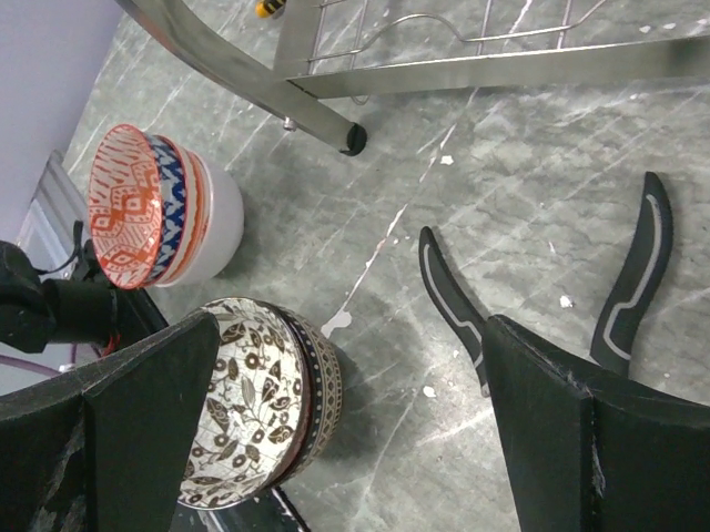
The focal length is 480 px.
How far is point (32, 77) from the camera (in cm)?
58.2
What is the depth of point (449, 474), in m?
0.274
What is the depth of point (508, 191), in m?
0.276
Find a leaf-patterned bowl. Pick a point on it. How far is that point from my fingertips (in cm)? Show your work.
Where the fingertips would meet: pixel (349, 324), depth ≈ 14.9 cm
Leaf-patterned bowl: pixel (246, 438), depth ≈ 30.8 cm
Ahead = object depth − fingertip depth = 30.8 − 14.9 = 15.9 cm
Right of the fingertips ≈ -7.2 cm
Down from the fingertips ≈ 9.3 cm
Distance = √(ahead² + right² + down²) = √(15.9² + (-7.2)² + 9.3²) = 19.8 cm
